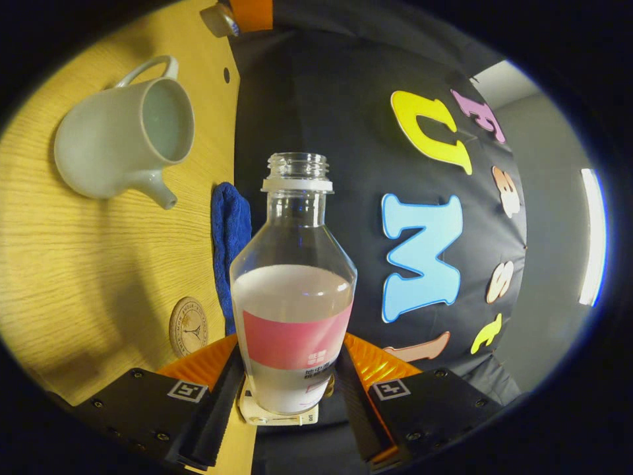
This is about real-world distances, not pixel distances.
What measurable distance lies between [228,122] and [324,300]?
538mm

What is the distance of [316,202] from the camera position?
0.279 feet

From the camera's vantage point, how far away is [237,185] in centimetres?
44.4

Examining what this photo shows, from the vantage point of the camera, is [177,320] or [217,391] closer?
[217,391]

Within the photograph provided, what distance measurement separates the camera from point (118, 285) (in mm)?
118

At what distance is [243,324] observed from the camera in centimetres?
7.6

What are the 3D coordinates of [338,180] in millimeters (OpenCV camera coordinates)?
(52, -144, 452)

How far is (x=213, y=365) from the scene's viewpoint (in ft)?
0.252

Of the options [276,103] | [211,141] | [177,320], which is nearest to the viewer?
[177,320]

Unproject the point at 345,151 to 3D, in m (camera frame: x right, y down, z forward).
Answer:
(0.074, -0.226, 0.448)

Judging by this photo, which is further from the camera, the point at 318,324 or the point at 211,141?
the point at 211,141

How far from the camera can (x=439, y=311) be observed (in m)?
0.536

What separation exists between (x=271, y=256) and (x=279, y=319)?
27mm

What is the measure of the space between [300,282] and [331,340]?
34 mm

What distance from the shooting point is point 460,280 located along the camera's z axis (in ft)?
1.758

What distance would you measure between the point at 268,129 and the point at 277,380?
52.6 centimetres

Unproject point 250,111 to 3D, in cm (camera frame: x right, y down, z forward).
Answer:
(-15.8, -37.7, 43.3)

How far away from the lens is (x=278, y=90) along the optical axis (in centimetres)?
43.2

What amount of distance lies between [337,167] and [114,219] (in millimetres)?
431

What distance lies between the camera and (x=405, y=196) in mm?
472

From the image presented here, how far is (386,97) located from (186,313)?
2.385ft

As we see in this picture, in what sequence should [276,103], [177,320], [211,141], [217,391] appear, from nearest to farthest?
[217,391] < [177,320] < [211,141] < [276,103]

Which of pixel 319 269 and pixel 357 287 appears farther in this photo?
pixel 357 287
